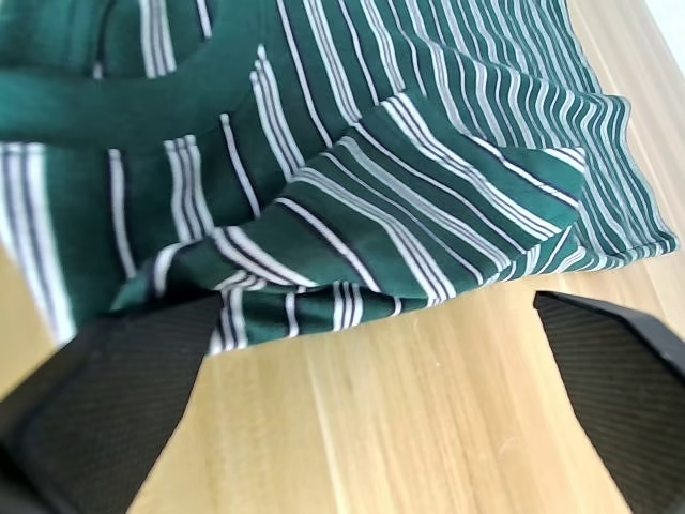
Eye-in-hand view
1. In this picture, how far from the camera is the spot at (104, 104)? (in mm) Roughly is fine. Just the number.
121
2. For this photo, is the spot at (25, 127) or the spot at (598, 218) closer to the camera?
spot at (25, 127)
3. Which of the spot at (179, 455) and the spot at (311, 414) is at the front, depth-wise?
spot at (179, 455)
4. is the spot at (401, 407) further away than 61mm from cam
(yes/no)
Yes
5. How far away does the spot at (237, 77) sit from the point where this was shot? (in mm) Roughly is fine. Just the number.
148
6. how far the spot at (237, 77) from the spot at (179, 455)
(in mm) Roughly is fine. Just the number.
156
